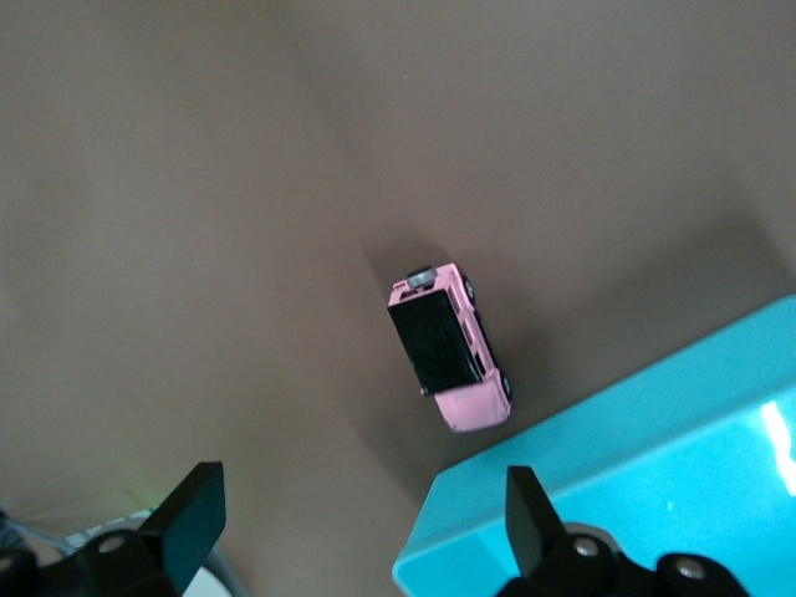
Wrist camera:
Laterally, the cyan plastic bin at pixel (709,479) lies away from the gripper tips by 24 cm to the right.
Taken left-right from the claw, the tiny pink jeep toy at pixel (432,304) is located 3 cm to the right.
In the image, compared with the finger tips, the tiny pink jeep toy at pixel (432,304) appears higher.
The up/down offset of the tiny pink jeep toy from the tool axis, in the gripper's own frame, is 4 cm up.
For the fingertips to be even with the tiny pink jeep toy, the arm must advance 16 cm.
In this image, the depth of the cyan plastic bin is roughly 35 cm.
